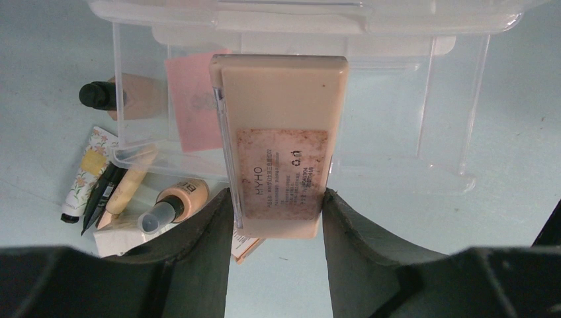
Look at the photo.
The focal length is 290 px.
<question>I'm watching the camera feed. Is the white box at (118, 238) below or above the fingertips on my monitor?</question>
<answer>In the image, the white box at (118, 238) is below the fingertips.</answer>
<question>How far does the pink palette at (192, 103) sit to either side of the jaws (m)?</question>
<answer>Just about 0.067 m to the left.</answer>
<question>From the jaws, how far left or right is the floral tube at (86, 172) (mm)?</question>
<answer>Roughly 216 mm to the left for the floral tube at (86, 172).</answer>
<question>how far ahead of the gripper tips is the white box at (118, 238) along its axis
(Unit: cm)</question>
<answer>Approx. 4.2 cm.</answer>
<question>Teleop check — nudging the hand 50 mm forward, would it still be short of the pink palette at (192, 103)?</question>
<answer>yes</answer>
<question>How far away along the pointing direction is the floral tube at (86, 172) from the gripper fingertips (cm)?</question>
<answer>10.9 cm in the pointing direction.</answer>
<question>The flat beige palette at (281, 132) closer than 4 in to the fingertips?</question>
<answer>yes</answer>
